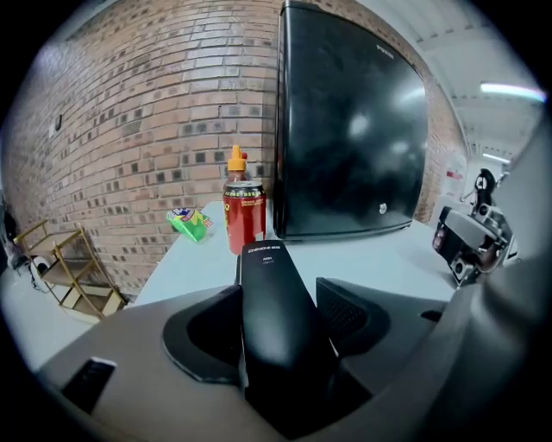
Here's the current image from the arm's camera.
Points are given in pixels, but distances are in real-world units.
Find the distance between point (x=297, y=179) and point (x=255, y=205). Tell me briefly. The distance is about 7 centimetres.
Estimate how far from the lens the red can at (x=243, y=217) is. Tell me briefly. That's 19 centimetres.
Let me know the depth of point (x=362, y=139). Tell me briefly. Looks like 17 centimetres.
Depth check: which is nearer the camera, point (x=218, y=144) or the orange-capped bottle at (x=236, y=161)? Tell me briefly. The nearer one is the orange-capped bottle at (x=236, y=161).
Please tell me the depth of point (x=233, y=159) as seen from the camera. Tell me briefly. Approximately 22 centimetres.
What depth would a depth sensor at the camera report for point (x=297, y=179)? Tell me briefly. Approximately 19 centimetres.
